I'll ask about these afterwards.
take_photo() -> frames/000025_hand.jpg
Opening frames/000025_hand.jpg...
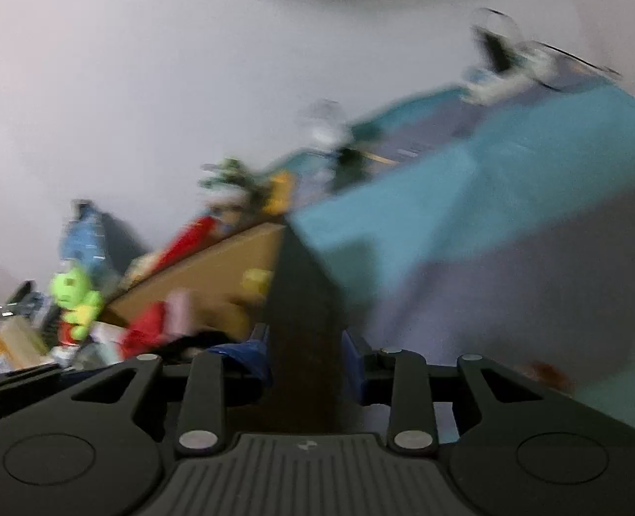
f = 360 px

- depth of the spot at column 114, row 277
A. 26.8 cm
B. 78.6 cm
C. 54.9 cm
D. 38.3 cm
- B
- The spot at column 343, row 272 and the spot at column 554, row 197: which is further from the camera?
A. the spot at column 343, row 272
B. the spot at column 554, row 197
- A
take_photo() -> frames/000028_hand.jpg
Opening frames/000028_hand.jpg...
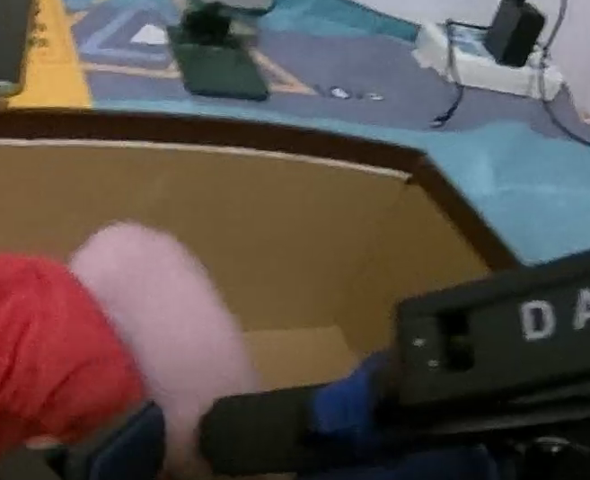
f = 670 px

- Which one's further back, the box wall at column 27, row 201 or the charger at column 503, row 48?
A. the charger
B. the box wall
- A
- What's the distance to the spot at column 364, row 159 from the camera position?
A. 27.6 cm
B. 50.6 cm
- A
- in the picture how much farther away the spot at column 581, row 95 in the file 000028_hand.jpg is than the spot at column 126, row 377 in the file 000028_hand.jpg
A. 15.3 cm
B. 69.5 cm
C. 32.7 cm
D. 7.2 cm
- B
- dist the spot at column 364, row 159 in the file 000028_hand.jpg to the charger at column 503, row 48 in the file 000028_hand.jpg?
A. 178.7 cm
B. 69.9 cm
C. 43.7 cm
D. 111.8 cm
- C
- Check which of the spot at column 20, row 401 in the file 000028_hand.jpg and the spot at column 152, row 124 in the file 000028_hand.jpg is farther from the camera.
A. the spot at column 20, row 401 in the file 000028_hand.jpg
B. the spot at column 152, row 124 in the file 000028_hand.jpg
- B
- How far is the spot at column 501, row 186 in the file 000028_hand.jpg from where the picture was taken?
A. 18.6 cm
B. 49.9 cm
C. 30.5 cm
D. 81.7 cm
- B
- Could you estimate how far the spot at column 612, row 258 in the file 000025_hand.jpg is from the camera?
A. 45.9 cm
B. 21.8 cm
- B
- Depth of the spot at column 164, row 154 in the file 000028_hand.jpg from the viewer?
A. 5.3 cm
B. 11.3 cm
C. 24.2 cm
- C
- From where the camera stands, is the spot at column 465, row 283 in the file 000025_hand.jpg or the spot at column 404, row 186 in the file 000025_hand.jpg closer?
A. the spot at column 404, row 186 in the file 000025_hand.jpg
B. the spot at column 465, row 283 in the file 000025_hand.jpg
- B
